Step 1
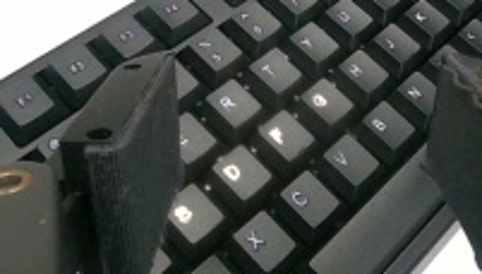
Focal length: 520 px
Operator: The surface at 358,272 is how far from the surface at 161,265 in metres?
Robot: 0.05 m
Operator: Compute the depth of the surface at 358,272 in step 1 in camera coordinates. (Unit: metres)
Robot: 0.14 m
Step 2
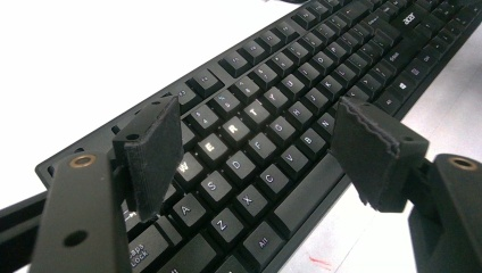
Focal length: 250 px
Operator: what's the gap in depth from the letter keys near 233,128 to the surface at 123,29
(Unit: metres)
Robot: 0.05 m
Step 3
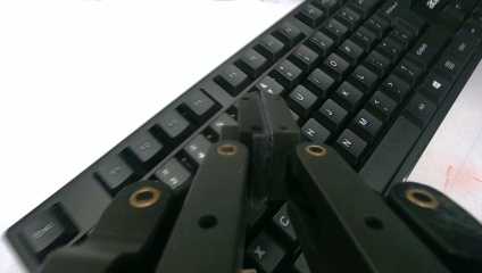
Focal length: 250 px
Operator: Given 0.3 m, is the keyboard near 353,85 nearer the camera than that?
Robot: yes
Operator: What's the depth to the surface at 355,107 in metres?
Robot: 0.15 m
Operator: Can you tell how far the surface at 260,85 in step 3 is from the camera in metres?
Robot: 0.15 m
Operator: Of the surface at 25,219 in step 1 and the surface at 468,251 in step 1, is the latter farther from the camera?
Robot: yes
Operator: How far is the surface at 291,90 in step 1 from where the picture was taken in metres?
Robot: 0.17 m
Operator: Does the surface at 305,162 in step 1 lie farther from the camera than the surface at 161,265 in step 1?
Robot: yes
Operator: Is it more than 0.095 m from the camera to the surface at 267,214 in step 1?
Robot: yes
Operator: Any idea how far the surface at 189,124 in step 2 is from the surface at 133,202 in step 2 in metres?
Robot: 0.08 m
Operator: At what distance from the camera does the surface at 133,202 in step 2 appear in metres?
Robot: 0.08 m
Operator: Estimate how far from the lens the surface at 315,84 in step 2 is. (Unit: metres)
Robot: 0.19 m
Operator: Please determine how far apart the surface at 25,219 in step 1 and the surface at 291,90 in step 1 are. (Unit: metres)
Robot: 0.11 m
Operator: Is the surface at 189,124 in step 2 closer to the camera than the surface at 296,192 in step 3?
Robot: no
